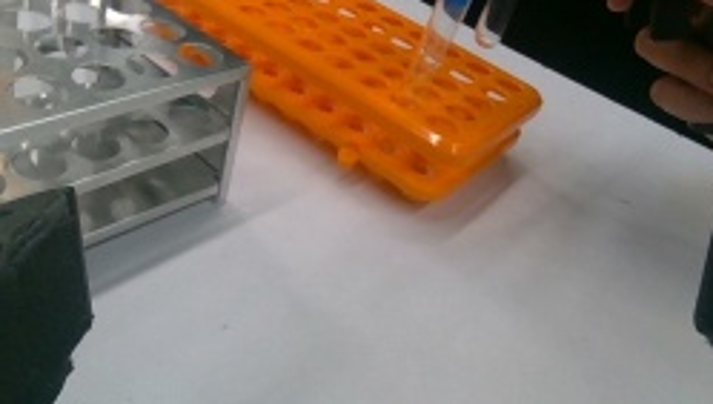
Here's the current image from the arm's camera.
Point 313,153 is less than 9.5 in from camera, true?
no

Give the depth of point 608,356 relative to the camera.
In camera coordinates, point 608,356 has a depth of 29.2 cm.

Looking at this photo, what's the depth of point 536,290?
In this image, the depth of point 536,290 is roughly 31.5 cm.

